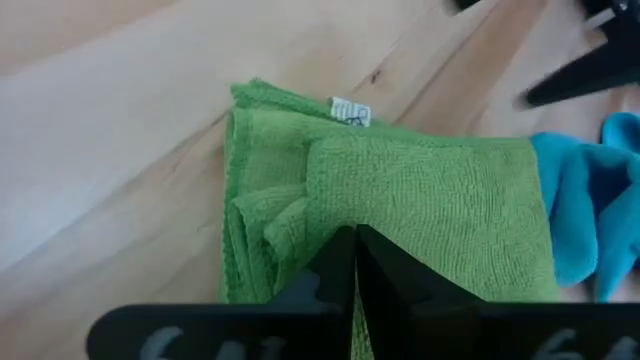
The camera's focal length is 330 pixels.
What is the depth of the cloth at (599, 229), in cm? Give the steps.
Actual size ~ 9.5 cm
Opposite edges: (584, 142), (611, 292)
Apparent size = sqrt((611 - 584)**2 + (292 - 142)**2) = 152 px
Distance from the camera = focal length * actual size / apparent size = 330 * 9.5 / 152 = 20.6 cm
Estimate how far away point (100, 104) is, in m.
0.101
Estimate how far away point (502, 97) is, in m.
0.212
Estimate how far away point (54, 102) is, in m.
0.096
